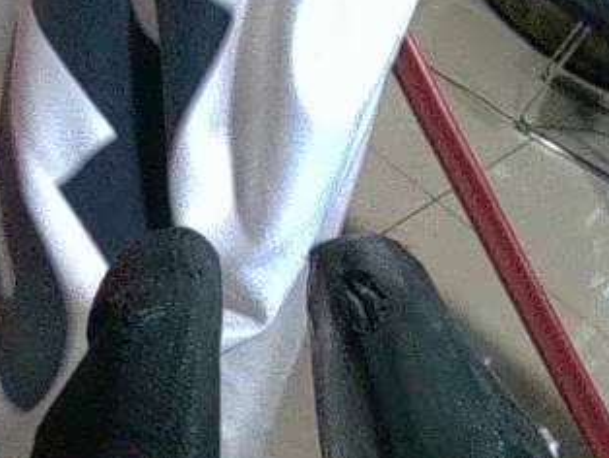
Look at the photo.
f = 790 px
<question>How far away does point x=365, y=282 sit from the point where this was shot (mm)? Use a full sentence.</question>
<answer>From the lens, point x=365, y=282 is about 82 millimeters away.</answer>
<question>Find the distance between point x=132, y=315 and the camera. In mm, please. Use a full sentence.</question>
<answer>The camera sees point x=132, y=315 at a depth of 74 millimeters.</answer>
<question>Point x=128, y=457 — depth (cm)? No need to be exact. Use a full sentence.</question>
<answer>Seen from the camera, point x=128, y=457 lies at a depth of 6 centimeters.</answer>
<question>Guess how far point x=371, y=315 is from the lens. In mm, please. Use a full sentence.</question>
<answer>The depth of point x=371, y=315 is 77 millimeters.</answer>
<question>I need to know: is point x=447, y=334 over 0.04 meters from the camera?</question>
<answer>yes</answer>
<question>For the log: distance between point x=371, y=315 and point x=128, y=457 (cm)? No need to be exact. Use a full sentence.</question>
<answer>Going straight from point x=371, y=315 to point x=128, y=457 covers 3 centimeters.</answer>
